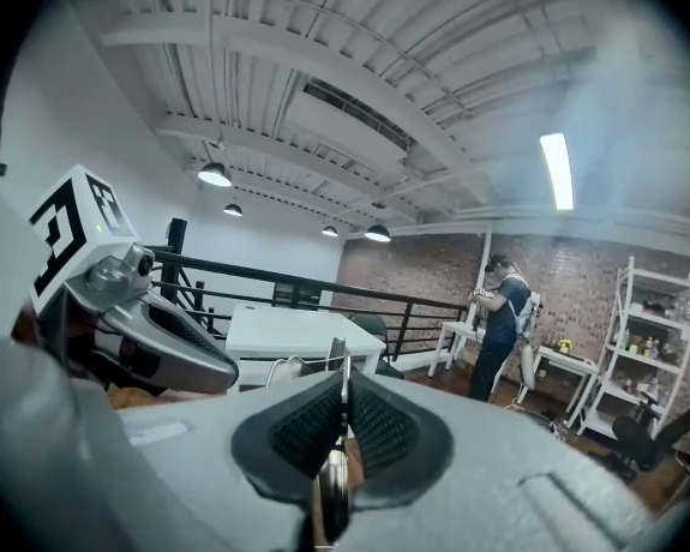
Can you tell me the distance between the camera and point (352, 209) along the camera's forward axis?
16.506 feet

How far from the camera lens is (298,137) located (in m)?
2.524

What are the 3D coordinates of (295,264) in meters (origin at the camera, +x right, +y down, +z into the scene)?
(-1.845, -0.430, 6.700)

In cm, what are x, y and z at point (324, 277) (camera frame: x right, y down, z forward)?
(-82.3, 7.3, 729.2)

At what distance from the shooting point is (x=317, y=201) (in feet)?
16.600

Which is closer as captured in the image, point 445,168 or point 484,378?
point 484,378

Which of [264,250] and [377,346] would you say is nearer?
[377,346]

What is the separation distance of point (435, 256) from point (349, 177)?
8.137ft

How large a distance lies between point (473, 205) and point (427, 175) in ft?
4.058

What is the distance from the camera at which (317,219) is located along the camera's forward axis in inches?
267.68

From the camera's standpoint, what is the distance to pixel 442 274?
3.559 meters

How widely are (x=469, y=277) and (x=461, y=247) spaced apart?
65.2cm

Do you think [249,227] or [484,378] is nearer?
[484,378]

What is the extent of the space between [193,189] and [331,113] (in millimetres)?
5314

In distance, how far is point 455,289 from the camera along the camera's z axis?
323.5 cm

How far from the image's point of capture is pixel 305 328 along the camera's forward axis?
1.024m

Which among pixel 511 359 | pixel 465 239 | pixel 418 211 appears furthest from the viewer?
pixel 418 211

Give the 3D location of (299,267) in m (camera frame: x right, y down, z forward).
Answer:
(-1.725, -0.343, 6.777)

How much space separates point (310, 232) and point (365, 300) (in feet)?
10.845

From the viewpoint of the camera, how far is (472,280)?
9.711ft

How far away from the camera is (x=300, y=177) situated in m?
4.011

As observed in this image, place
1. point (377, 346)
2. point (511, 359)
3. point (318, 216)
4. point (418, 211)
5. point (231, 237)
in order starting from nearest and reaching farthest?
1. point (377, 346)
2. point (511, 359)
3. point (418, 211)
4. point (231, 237)
5. point (318, 216)

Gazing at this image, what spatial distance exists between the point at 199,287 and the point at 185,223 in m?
1.973
